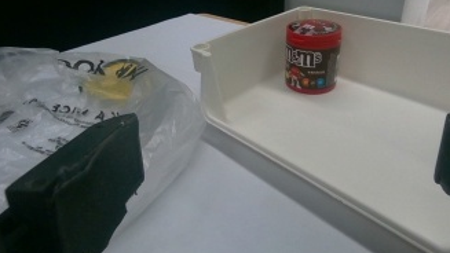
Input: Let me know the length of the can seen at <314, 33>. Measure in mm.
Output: 87 mm.
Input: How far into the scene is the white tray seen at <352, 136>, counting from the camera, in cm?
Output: 29.3 cm.
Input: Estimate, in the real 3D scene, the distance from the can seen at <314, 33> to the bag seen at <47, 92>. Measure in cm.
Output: 34.2 cm.
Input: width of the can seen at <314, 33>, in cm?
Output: 6.0 cm.
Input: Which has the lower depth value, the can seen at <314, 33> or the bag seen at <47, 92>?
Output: The can.
